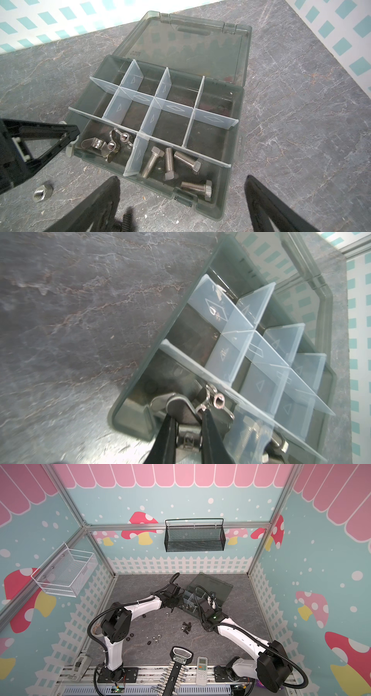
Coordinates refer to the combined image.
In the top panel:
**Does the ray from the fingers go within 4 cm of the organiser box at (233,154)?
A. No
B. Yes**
A.

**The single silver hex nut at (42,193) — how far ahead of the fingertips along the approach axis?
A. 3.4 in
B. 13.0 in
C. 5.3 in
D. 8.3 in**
A.

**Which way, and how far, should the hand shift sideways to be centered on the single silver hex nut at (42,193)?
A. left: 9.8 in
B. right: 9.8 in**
A.

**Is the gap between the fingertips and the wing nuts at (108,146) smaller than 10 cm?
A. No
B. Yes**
A.

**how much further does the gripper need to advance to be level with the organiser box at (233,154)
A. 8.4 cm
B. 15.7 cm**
A.

